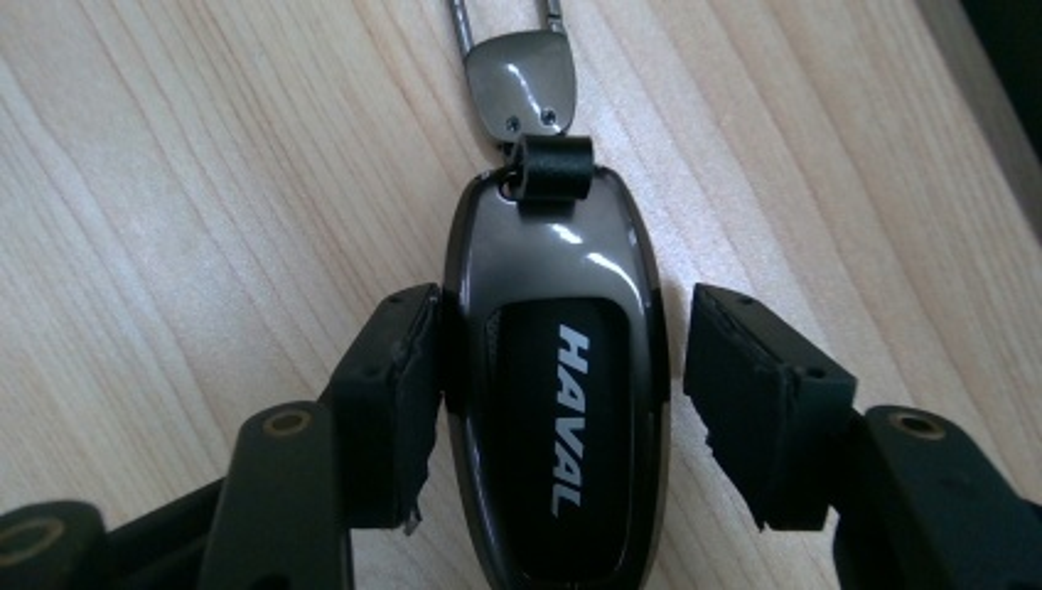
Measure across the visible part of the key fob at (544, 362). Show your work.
Physical span ≈ 3.4 cm
Opposite edges: (448, 362), (667, 362)
Apparent span = 667 - 448 = 219 px
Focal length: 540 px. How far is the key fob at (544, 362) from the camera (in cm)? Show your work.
Distance = focal length · physical span / apparent span = 540 · 3.4 / 219 = 8.4 cm
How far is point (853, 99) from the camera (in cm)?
11.0
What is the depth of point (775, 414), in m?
0.067
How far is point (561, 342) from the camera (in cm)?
8.4
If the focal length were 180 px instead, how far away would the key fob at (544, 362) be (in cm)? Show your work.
Distance = focal length · physical span / apparent span = 180 · 3.4 / 219 = 2.8 cm
